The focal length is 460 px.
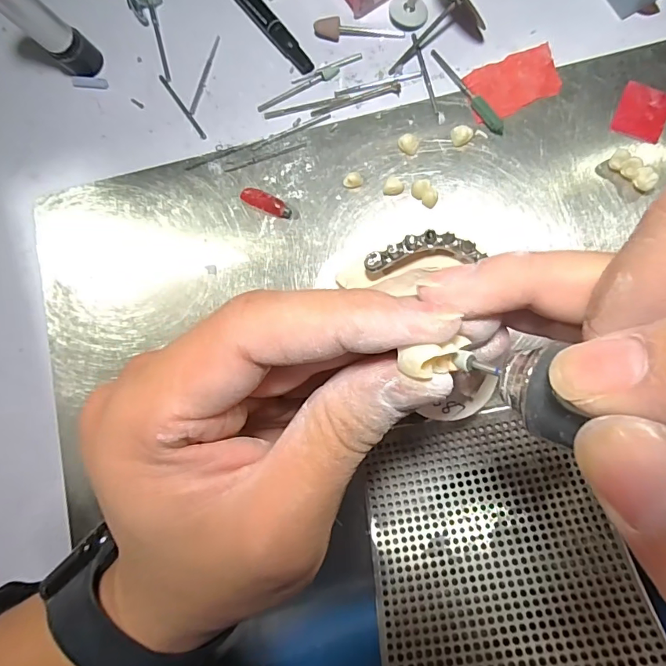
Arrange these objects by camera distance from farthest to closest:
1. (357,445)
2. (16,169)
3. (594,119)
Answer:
(16,169) > (594,119) > (357,445)

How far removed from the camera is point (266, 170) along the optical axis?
0.758 ft

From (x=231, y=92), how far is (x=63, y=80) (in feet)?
0.320

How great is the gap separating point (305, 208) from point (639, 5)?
18.3cm

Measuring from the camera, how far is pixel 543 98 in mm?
203

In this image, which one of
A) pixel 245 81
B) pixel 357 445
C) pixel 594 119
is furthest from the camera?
pixel 245 81

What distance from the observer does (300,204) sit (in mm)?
227

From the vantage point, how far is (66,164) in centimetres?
25.6

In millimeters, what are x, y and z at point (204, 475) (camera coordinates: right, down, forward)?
(-32, 36, 122)

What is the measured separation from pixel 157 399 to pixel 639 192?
8.37 inches

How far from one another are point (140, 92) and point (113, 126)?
0.024 metres

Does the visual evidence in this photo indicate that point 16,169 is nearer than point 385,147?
No

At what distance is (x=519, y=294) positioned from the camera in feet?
0.339

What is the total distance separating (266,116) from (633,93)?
0.177 m

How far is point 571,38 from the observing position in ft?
0.667

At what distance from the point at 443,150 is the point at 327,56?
7.8 cm

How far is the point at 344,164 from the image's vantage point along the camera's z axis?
8.77 inches

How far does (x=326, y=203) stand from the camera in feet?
0.735

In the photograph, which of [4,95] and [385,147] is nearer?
[385,147]

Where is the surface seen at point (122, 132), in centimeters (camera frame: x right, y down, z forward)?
(-11.1, -10.7, 24.8)

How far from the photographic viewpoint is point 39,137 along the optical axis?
261 millimetres

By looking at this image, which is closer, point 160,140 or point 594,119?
point 594,119

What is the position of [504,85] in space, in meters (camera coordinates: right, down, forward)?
(0.083, -0.119, 0.206)
